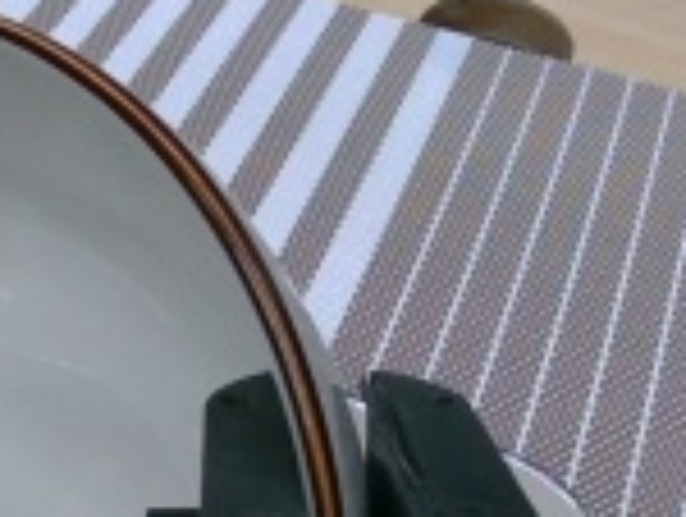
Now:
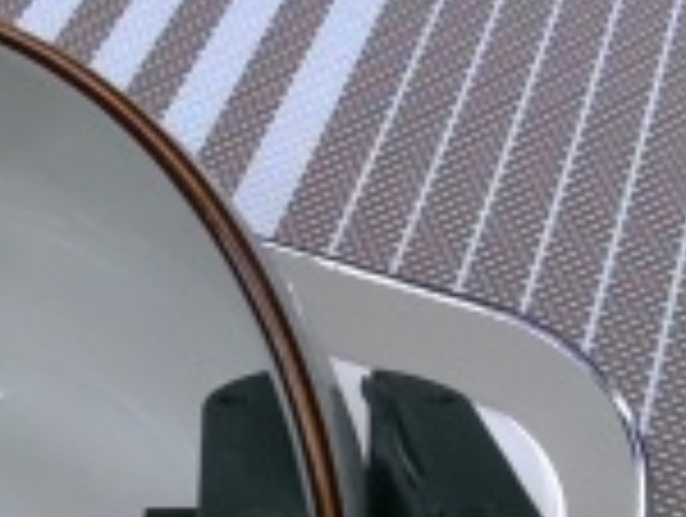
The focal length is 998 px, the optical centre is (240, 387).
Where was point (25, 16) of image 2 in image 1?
hidden
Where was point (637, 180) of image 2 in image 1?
[611, 345]
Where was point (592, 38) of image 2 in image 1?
[575, 224]
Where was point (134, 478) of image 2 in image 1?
out of view
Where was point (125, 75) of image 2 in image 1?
hidden
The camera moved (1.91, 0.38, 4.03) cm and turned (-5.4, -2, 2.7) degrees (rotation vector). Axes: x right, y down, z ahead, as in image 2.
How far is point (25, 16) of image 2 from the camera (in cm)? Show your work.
In image 1: hidden, so can't triangulate
Estimated depth ≈ 23.5 cm
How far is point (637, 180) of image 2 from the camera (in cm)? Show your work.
In image 1: (611, 345)
Lens distortion: small
With the camera's turn undone = (611, 345) rotated by (5.4, 2, -2.7) degrees = (650, 230)
Parallax in y = 230 - 180 = 50 px
Pixels from centre = 230 - 387 = -157 px
Depth = (focal length · move down - pixels from centre · move ahead) / parallax = (998 · 0.38 - (-157) · 4.03) / 50 = (379.24 - (-632.71)) / 50 = 1011.95 / 50 = 20.2 cm
